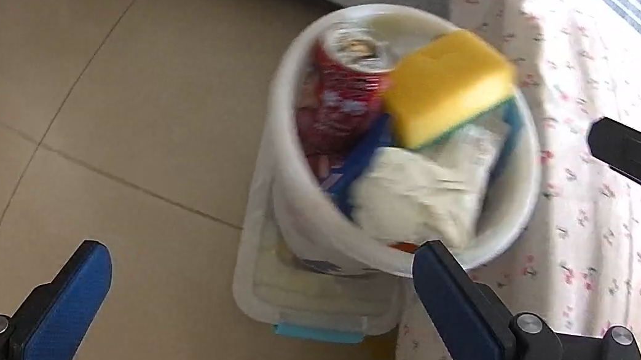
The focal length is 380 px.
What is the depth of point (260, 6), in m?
0.635
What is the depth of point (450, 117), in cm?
20.2
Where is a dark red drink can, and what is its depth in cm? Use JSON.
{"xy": [353, 62], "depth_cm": 21.0}
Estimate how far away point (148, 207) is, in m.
0.471
